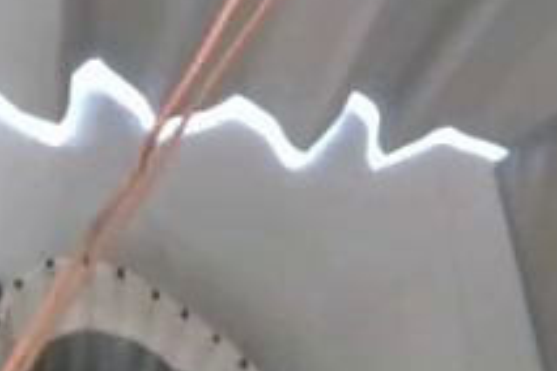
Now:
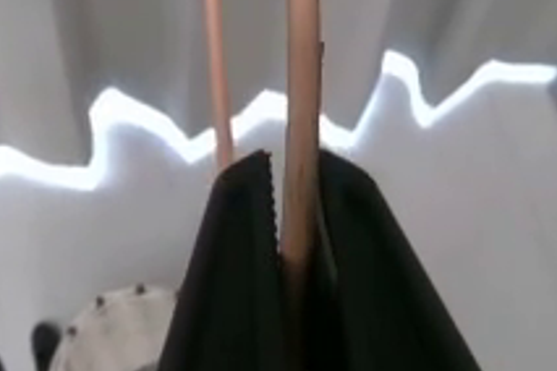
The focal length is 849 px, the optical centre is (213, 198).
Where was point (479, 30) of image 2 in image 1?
[439, 96]
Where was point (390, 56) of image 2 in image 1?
[357, 97]
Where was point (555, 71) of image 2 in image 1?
[504, 152]
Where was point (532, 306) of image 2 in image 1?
[434, 359]
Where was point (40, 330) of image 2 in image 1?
out of view
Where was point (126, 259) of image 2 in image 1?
[76, 234]
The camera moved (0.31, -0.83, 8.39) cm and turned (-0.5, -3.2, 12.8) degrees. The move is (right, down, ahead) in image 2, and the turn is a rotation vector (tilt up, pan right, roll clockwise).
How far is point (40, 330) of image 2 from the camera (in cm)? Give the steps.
In image 1: out of view, so can't triangulate
Depth by eye: about 116.7 cm
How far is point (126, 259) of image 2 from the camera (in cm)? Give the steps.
In image 1: (76, 234)
Lens distortion: small
With the camera's turn undone = (76, 234) rotated by (0.5, 3.2, -12.8) degrees = (134, 250)
Disparity in y = 250 - 259 = -9 px, too small to triangulate
Depth by eye: about 122.8 cm
